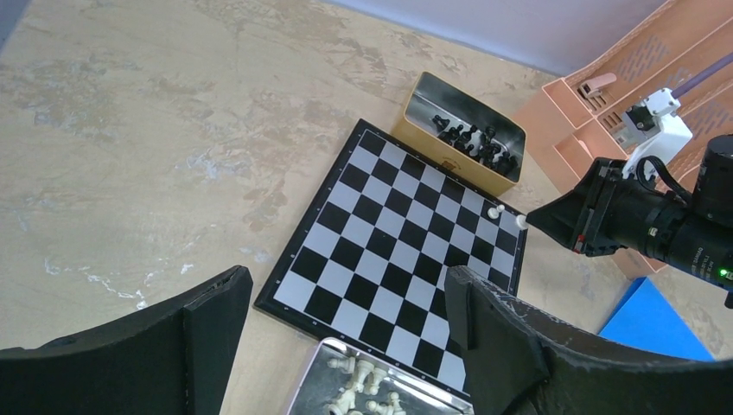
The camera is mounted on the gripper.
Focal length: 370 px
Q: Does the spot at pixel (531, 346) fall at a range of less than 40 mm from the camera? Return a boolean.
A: false
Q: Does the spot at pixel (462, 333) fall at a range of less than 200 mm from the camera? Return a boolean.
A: true
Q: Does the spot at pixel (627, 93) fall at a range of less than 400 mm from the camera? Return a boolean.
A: false
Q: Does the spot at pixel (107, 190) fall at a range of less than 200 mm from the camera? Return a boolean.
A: false
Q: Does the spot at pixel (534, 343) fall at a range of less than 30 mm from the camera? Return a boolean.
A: false
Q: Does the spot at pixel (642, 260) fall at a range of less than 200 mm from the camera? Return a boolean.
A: false
